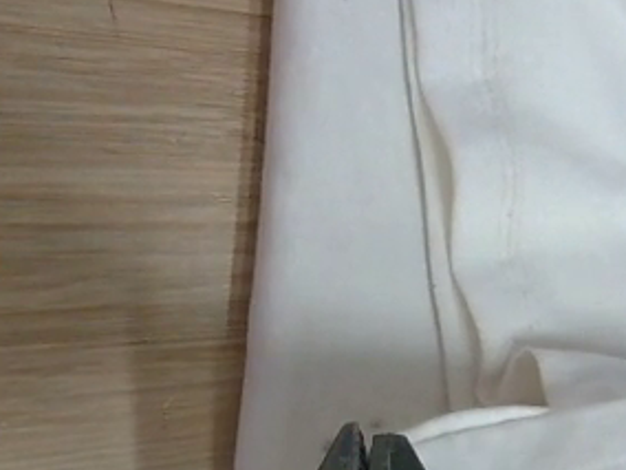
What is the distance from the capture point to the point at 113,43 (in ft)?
0.564

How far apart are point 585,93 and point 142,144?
0.110 metres

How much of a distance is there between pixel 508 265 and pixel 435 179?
0.100 ft

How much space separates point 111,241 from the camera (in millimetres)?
176

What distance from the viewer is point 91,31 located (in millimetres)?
170

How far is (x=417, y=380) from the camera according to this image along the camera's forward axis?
21.1 centimetres

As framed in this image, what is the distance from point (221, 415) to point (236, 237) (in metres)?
0.040

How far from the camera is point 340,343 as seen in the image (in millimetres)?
200

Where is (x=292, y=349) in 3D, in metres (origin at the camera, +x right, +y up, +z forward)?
(-0.005, -0.026, 0.194)

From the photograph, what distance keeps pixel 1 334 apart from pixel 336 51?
0.089 m

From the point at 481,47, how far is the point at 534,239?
0.049 metres

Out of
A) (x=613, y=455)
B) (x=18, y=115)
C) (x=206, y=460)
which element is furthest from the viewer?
(x=613, y=455)

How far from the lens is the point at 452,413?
0.215m

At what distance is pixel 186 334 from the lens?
0.185m

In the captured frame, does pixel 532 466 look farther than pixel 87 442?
Yes

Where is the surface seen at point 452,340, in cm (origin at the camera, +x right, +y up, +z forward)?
(3.5, -2.6, 21.2)

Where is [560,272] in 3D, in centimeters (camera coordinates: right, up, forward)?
(6.5, -1.0, 22.2)

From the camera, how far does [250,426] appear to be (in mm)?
192

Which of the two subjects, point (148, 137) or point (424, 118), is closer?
point (148, 137)

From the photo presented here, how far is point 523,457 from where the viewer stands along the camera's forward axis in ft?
0.685

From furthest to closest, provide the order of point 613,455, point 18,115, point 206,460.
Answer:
point 613,455, point 206,460, point 18,115

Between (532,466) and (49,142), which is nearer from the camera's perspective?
(49,142)
